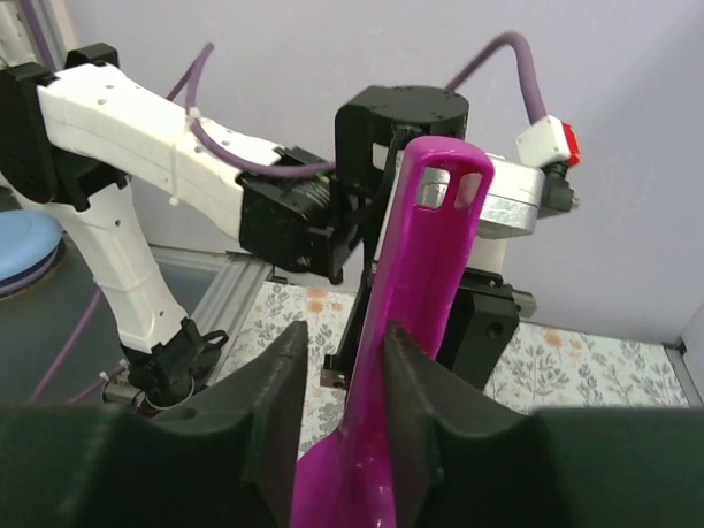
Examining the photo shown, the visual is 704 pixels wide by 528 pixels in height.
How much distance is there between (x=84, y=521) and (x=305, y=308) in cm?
75.8

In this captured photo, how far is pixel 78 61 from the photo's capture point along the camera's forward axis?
1.166ft

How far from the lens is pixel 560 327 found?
2.705 ft

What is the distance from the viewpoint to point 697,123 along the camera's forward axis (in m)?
0.578

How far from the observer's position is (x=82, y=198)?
1.261 ft

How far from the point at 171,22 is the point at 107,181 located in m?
0.339

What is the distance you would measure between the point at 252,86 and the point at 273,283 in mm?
339

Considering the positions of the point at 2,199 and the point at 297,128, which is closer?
the point at 297,128

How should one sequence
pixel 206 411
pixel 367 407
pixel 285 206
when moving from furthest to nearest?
pixel 285 206 > pixel 367 407 > pixel 206 411

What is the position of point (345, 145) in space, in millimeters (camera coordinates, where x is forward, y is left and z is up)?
(258, 4, 67)

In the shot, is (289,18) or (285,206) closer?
(285,206)

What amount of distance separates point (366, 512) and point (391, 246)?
9.1cm

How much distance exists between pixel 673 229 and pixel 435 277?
2.329 ft

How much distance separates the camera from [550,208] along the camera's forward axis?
0.170m

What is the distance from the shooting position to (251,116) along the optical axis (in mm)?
684

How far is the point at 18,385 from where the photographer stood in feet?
2.027

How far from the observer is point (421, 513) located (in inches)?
2.63

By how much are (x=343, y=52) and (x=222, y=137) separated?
348mm

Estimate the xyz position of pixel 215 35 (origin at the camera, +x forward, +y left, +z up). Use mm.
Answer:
(620, 187, 314)

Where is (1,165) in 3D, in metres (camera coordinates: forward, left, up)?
(0.365, 0.287, 0.081)

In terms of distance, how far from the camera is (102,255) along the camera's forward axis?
43.2 centimetres

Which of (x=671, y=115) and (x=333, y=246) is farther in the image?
(x=671, y=115)

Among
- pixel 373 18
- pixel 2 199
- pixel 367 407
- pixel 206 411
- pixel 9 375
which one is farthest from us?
pixel 2 199
